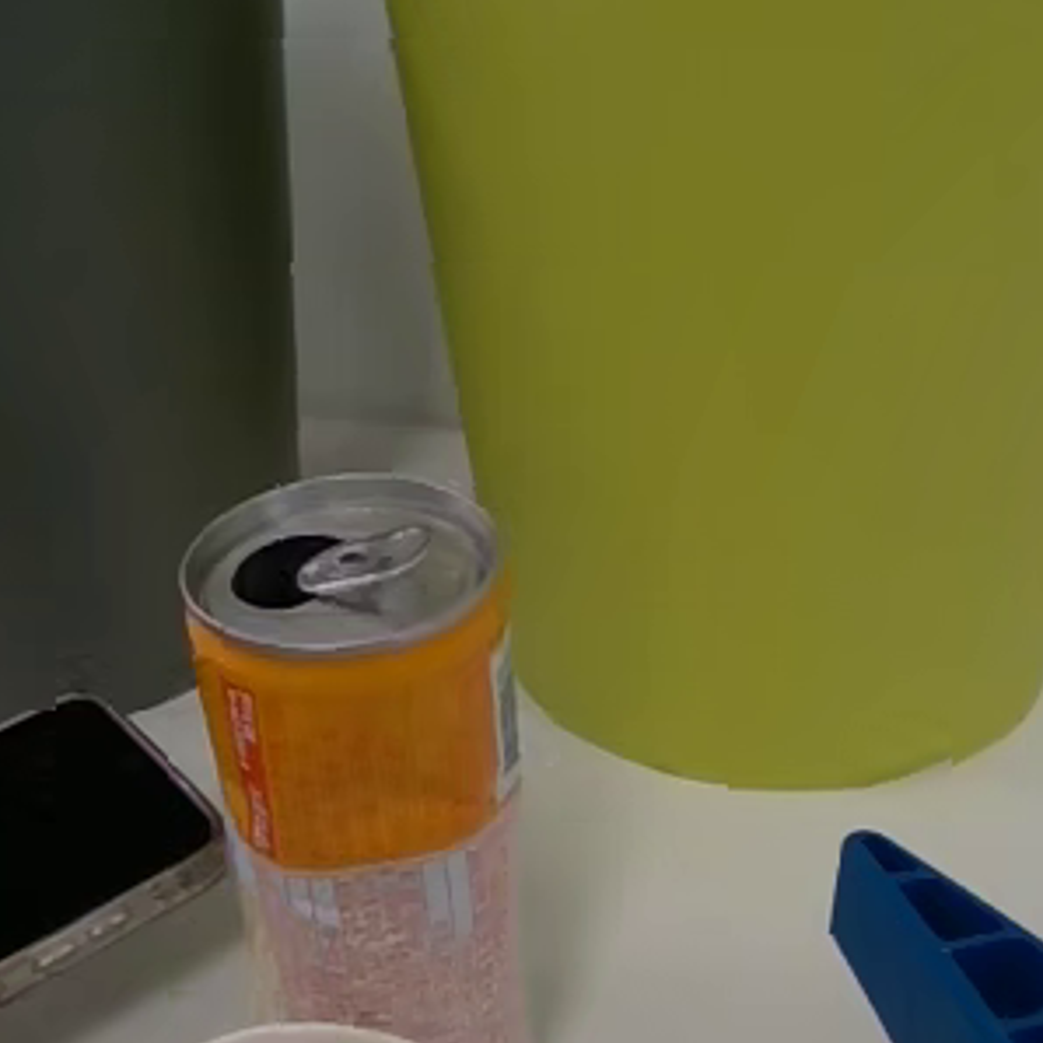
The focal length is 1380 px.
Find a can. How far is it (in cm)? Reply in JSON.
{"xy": [355, 684], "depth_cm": 20.4}
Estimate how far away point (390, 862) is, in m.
0.22
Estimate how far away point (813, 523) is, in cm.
30.3
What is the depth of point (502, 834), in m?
0.23
